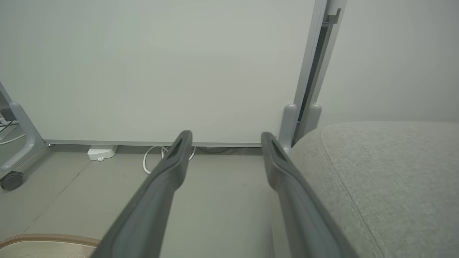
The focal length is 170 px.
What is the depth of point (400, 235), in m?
0.130
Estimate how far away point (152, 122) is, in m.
0.602
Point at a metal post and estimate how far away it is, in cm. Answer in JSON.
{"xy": [304, 108], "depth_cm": 56.3}
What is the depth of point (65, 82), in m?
0.523
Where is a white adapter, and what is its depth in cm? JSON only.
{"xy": [101, 152], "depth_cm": 67.2}
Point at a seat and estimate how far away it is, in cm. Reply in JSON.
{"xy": [394, 172], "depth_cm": 17.5}
